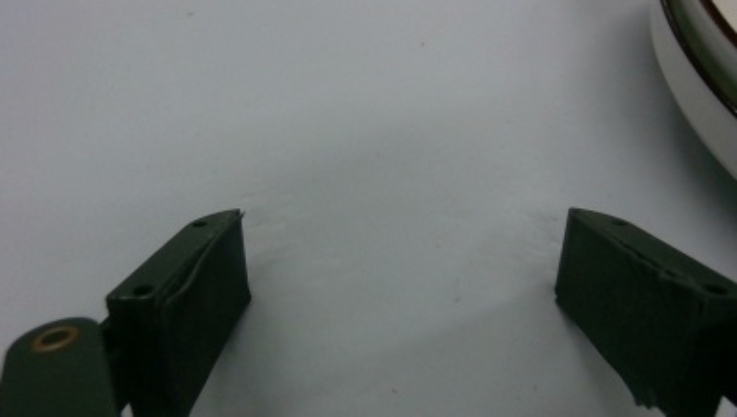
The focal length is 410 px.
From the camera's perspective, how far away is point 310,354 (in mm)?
96

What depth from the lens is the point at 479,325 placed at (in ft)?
0.32

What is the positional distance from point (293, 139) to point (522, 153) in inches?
2.76

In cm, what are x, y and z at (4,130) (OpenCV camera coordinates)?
(-11.8, -2.5, 13.1)

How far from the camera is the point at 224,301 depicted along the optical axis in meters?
0.08

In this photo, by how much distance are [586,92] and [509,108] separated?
2.8 centimetres

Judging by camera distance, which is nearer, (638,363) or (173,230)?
(638,363)

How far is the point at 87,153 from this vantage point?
126 millimetres

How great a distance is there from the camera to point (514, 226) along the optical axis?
111 mm

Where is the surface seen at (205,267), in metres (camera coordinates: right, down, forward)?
(-0.029, 0.011, 0.073)

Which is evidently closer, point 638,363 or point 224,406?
point 638,363

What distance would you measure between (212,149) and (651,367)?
4.70 inches

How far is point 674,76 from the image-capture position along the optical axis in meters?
0.10

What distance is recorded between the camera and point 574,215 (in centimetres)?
8.1

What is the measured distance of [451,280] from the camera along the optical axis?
104 mm

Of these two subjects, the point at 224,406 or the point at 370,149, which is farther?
the point at 370,149

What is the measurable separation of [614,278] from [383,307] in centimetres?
5.1

